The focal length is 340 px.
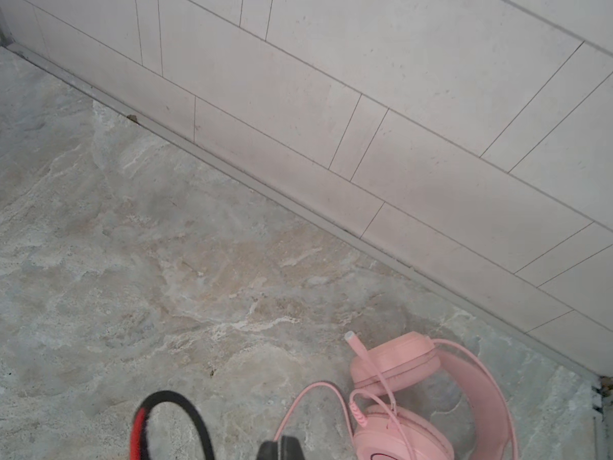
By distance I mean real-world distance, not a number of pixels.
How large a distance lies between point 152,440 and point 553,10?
0.540 m

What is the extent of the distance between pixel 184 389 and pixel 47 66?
1.960ft

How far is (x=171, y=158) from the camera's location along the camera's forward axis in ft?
1.828

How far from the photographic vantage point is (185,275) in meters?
0.454

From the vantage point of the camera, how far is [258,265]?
1.627ft

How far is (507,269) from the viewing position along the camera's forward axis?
532 mm

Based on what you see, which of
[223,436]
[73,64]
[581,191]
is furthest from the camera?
[73,64]

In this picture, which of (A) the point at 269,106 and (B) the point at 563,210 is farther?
(A) the point at 269,106

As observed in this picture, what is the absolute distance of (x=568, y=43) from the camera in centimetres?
34.5

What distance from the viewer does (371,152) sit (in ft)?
1.630

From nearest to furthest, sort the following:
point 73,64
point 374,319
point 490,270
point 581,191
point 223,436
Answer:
point 223,436 < point 581,191 < point 374,319 < point 490,270 < point 73,64

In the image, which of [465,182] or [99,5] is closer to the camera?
[465,182]

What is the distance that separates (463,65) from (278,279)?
0.321m

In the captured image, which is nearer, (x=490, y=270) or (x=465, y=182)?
(x=465, y=182)

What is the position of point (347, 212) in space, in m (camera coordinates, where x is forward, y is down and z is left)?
(0.584, -0.024, -0.064)

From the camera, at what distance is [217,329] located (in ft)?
1.402

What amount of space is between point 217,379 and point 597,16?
488 mm

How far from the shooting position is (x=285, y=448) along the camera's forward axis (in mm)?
87

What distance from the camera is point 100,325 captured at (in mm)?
389

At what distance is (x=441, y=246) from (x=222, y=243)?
1.105 feet

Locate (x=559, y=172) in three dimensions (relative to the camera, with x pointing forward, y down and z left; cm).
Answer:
(41.8, -5.7, -28.1)

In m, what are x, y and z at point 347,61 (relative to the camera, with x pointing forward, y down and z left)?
(0.429, -0.183, -0.045)

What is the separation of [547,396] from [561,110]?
381mm
